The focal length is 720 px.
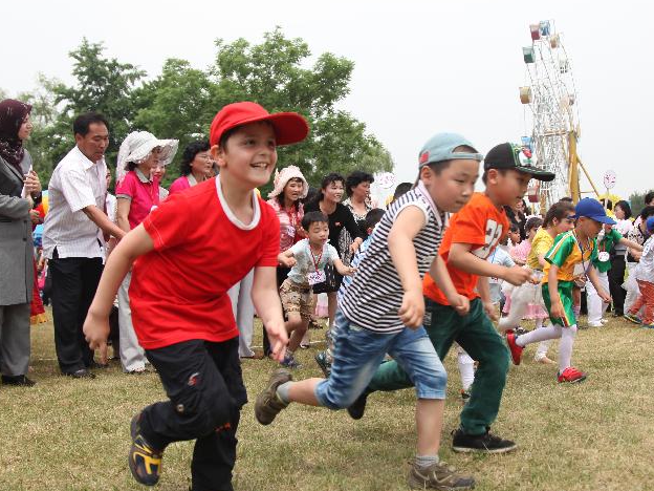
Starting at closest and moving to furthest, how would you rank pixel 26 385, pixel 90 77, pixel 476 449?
1. pixel 476 449
2. pixel 26 385
3. pixel 90 77

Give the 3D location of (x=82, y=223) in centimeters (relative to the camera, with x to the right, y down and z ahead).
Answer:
(-231, -20, 684)

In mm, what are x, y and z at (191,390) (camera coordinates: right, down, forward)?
(-592, 633, 3179)

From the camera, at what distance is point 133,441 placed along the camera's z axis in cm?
344

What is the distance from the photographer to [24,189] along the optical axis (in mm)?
6395

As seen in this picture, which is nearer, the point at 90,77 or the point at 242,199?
the point at 242,199

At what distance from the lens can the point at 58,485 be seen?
3777 millimetres

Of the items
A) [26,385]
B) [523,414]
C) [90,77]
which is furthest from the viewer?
[90,77]

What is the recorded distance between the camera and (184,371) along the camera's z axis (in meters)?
3.19

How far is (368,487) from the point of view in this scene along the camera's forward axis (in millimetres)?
3695

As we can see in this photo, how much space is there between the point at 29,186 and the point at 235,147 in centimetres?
382

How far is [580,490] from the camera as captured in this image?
348cm

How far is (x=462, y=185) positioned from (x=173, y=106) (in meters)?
36.1

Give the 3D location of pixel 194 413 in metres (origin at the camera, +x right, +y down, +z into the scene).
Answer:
(-0.58, 0.73, 3.18)

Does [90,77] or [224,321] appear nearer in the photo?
[224,321]

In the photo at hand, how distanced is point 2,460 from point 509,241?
832cm

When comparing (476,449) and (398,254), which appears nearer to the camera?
(398,254)

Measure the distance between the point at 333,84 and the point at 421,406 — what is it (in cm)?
3576

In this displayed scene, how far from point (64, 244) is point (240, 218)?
4.03 m

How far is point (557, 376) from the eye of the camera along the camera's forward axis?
6.65 m

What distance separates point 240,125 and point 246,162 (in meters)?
0.16

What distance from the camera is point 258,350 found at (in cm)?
859

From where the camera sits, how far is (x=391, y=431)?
476 centimetres
